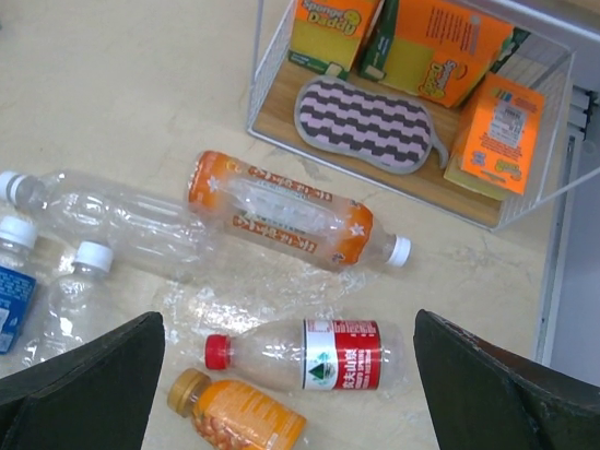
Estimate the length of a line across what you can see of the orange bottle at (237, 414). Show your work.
Real size ≈ 5.5 cm
Edges: (217, 448), (253, 388)
Apparent size = sqrt((253 - 217)^2 + (448 - 388)^2) = 70 px
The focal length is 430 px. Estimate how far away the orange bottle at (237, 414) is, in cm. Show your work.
Depth = focal length * real size / apparent size = 430 * 5.5 / 70 = 33.8 cm
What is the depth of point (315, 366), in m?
0.365
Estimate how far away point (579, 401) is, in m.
0.071
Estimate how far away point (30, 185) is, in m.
0.393
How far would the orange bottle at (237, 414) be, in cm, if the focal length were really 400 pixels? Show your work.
Depth = focal length * real size / apparent size = 400 * 5.5 / 70 = 31.4 cm
